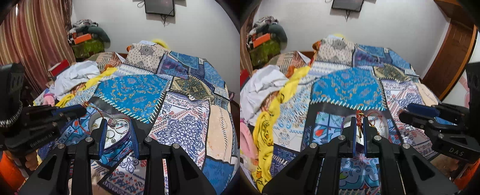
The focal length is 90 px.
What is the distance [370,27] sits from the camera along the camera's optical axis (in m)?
1.11

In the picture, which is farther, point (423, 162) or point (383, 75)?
point (383, 75)

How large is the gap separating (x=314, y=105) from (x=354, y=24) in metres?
1.36

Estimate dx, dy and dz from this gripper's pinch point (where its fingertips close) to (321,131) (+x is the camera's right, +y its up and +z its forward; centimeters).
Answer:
(-7.9, -3.6, 3.8)

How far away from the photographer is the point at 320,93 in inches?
8.82

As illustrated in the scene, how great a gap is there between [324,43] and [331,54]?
0.11m

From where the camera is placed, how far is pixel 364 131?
0.09 metres

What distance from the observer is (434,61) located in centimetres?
152.4

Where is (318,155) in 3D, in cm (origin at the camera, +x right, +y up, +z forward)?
(-3.4, -4.9, 5.9)

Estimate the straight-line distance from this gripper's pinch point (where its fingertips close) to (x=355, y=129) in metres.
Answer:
0.04

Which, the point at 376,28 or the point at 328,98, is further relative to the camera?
the point at 376,28

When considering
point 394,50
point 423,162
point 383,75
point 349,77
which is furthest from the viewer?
point 394,50

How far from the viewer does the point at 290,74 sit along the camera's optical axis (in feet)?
1.87

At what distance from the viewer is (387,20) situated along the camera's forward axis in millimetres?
1020

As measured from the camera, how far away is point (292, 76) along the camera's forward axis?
1.286 ft

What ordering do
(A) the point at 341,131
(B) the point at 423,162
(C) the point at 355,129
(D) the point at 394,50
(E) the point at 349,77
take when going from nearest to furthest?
(B) the point at 423,162 → (C) the point at 355,129 → (A) the point at 341,131 → (E) the point at 349,77 → (D) the point at 394,50

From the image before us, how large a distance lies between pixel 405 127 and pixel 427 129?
11.5cm

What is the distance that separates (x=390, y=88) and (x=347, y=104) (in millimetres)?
181

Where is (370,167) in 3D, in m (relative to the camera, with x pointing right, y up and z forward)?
(0.020, -0.134, 0.136)

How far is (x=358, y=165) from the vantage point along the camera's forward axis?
13.7cm

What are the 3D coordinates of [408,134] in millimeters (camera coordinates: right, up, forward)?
(108, -85, 172)

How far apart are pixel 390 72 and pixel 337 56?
31.7 cm

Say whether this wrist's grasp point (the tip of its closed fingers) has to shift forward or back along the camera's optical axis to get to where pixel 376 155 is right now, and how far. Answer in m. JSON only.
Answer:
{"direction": "back", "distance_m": 0.065}

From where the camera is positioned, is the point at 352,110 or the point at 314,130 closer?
the point at 314,130

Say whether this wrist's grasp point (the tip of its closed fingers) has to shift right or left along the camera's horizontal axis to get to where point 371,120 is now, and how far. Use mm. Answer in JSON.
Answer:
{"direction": "right", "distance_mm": 25}

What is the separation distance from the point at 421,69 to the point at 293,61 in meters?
2.42

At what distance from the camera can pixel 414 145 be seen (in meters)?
0.15
